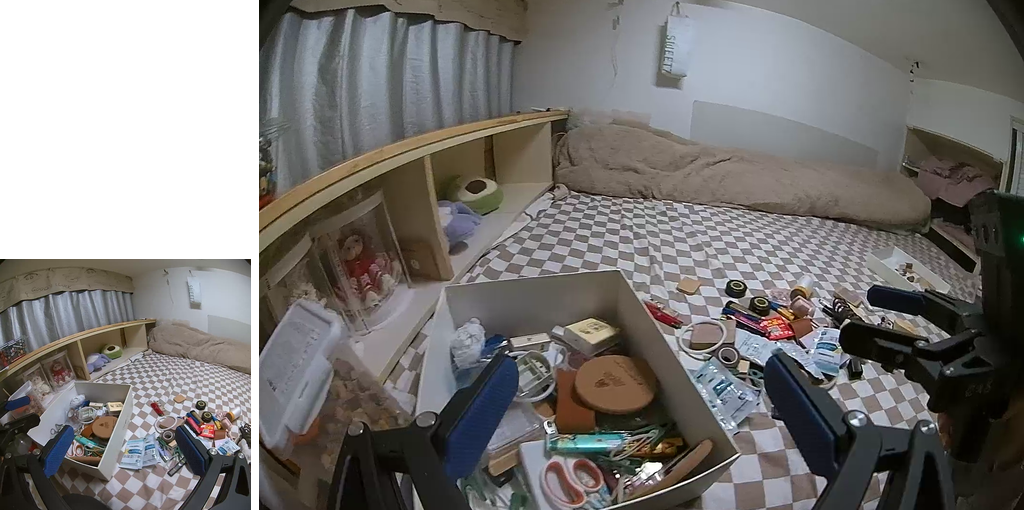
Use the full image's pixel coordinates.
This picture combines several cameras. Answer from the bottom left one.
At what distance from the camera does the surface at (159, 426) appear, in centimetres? 40.0 centimetres
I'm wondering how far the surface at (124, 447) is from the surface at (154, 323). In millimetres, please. 1252 millimetres
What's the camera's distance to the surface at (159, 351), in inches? 40.0 inches
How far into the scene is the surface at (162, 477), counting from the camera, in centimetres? 23.3 centimetres
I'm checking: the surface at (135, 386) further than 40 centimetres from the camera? yes
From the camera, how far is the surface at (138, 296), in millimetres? 1170 millimetres
